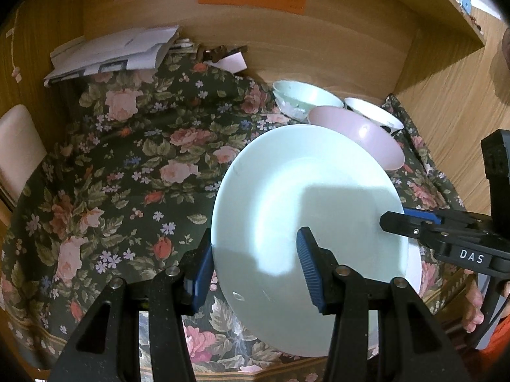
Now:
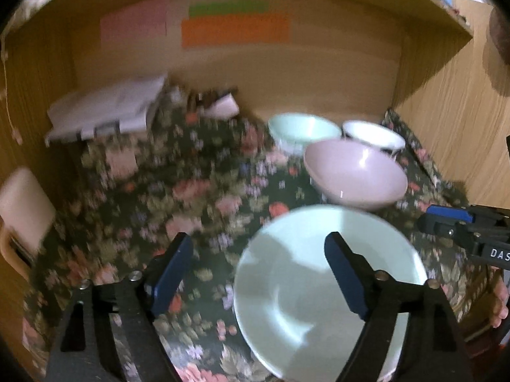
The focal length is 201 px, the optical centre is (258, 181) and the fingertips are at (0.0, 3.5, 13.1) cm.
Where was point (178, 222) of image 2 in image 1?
[174, 167]
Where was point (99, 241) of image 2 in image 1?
[88, 185]
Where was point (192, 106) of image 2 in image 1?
[200, 57]
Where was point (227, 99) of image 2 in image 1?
[237, 55]
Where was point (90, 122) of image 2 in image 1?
[95, 62]
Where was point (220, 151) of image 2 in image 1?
[222, 105]
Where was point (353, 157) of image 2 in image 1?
[354, 128]
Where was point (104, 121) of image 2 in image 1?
[111, 60]
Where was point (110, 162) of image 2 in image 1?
[109, 103]
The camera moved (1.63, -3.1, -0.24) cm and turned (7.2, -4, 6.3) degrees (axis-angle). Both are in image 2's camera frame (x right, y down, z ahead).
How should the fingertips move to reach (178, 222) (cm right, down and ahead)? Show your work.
Same point in image 1: (174, 167)
Lens distortion: too large to triangulate
Depth ≈ 24.5 cm
Right of the camera ≈ -10.4 cm
Down from the camera ≈ 5.5 cm
From the fingertips = (right, down, depth) − fingertips = (-10.4, 5.5, 24.5) − (0.0, 3.5, 13.1) = (-10.4, 2.0, 11.4) cm
Between the fingers? no
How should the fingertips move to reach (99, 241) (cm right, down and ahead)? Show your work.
Same point in image 1: (88, 185)
Lens distortion: too large to triangulate
Depth ≈ 20.5 cm
Right of the camera ≈ -22.1 cm
Down from the camera ≈ 8.3 cm
From the fingertips = (right, down, depth) − fingertips = (-22.1, 8.3, 20.5) − (0.0, 3.5, 13.1) = (-22.1, 4.8, 7.4) cm
Between the fingers? no
